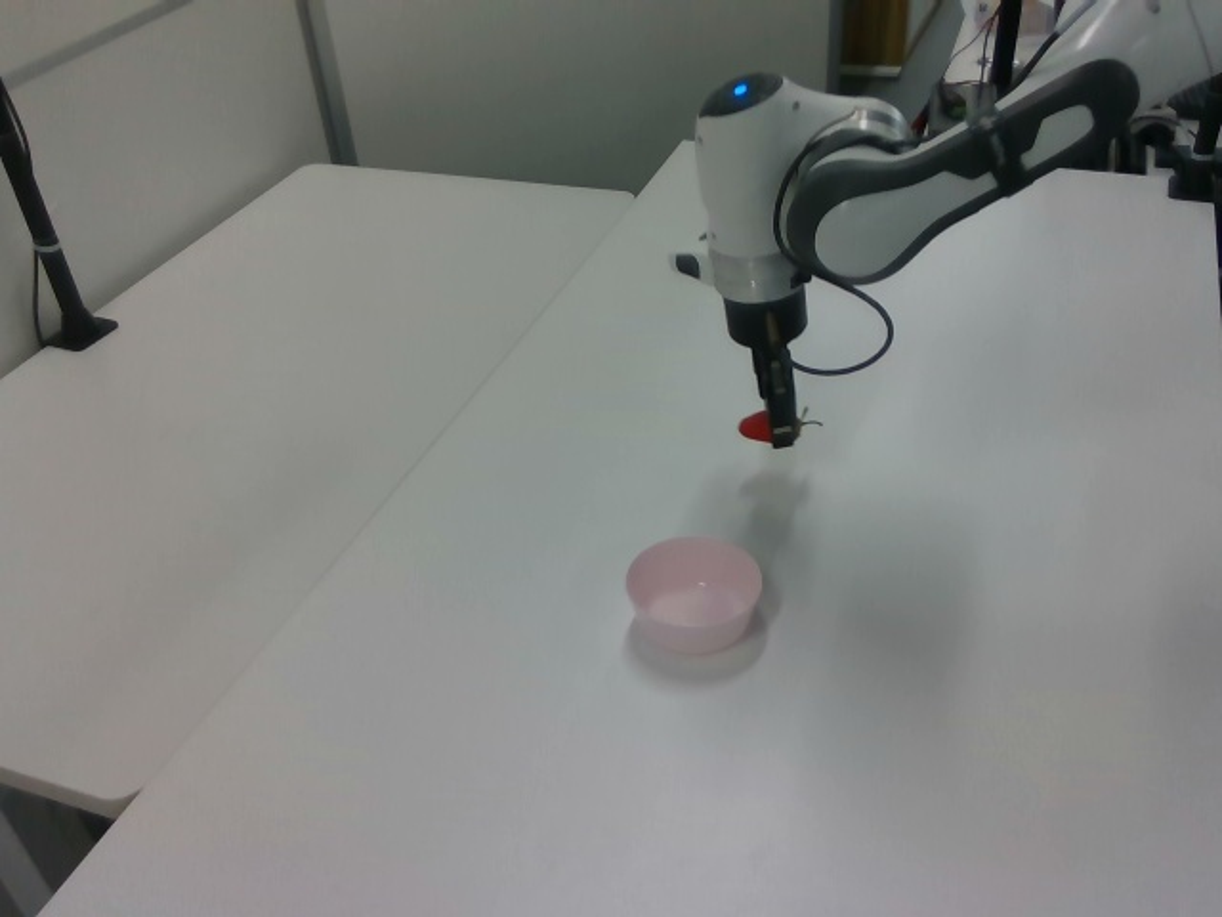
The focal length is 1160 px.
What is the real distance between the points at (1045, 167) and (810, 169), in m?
0.170
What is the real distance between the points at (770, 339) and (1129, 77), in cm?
35.7
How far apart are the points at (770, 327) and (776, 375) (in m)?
0.048
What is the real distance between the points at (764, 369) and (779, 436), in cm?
8.5
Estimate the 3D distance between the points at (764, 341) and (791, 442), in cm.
13.1
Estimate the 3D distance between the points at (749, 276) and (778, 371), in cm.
10.6
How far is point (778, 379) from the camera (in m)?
1.054
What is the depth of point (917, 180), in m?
0.841
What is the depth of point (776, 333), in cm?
103.9
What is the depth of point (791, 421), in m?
1.080
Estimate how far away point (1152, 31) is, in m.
0.801
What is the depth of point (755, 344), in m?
1.050
